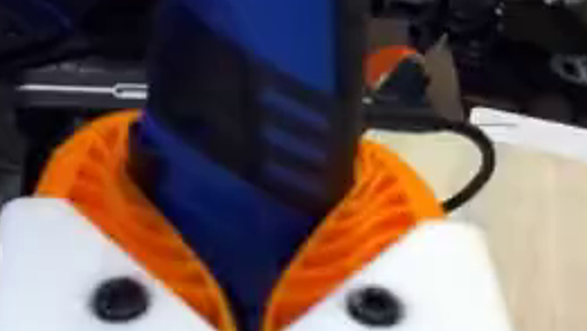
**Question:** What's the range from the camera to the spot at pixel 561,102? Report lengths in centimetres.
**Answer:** The spot at pixel 561,102 sits about 240.9 cm away.

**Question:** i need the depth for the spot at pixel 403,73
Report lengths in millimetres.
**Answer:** Its depth is about 1009 mm.

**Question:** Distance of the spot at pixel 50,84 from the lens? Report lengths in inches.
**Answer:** 10.5 in.

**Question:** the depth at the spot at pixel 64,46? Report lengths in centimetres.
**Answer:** Maybe 86.6 cm.

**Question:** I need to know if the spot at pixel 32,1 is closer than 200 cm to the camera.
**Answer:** Yes

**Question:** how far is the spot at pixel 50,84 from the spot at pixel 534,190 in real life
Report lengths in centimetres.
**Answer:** Approximately 63.3 cm.

